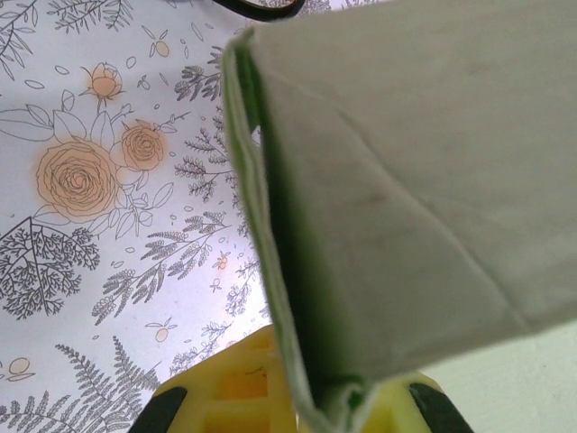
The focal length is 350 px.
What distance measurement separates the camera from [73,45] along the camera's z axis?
178mm

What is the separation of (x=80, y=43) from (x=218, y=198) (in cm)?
12.2

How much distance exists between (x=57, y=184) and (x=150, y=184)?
0.051m

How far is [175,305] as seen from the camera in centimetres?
22.6

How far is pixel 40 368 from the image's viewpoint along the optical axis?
0.165m

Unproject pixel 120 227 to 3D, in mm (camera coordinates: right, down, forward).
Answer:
(-97, 6, 197)

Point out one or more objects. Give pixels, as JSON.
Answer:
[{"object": "box", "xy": [406, 180]}]

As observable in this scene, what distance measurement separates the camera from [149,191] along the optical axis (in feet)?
0.696

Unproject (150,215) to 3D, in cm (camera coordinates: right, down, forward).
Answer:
(-8.6, -0.1, 21.2)

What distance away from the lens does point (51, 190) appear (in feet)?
0.557

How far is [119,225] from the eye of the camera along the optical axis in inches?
7.75

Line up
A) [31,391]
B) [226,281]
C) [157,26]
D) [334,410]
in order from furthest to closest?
1. [226,281]
2. [157,26]
3. [31,391]
4. [334,410]

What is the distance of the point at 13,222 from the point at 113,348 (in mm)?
84

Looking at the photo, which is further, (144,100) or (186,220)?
(186,220)

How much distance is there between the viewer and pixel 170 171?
0.734 feet

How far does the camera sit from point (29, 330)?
6.37 inches

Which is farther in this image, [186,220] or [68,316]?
[186,220]

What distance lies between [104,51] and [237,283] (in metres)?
0.174
